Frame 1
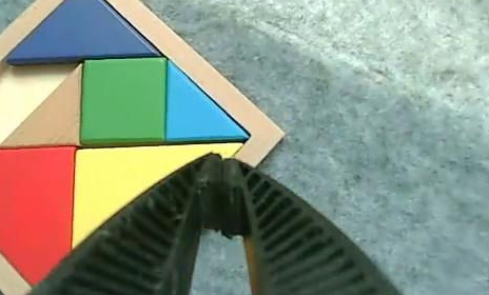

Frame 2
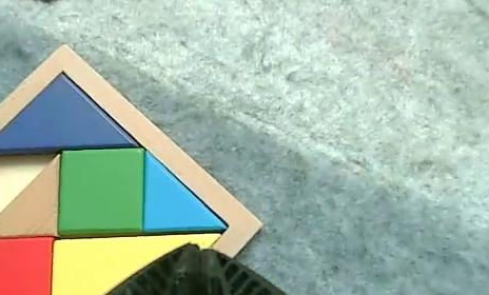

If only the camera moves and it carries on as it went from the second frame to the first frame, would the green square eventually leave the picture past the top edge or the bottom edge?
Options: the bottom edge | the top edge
the top edge

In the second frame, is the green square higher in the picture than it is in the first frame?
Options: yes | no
no

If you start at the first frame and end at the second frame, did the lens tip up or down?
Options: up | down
up

